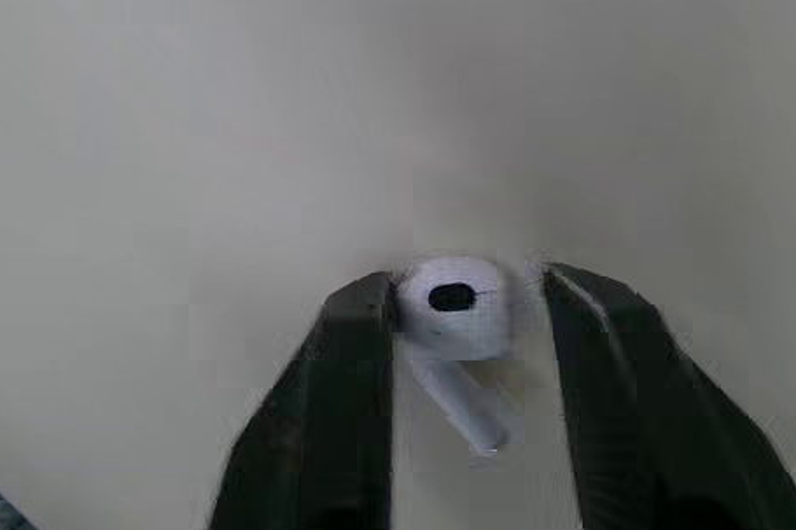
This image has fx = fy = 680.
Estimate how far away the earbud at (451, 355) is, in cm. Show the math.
Actual size ≈ 1.5 cm
Edges: (404, 355), (501, 355)
Apparent size = 501 - 404 = 97 px
Distance from the camera = focal length × actual size / apparent size = 680 × 1.5 / 97 = 10.5 cm
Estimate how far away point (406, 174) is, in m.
0.10
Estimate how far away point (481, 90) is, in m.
0.10
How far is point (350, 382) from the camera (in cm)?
7.2
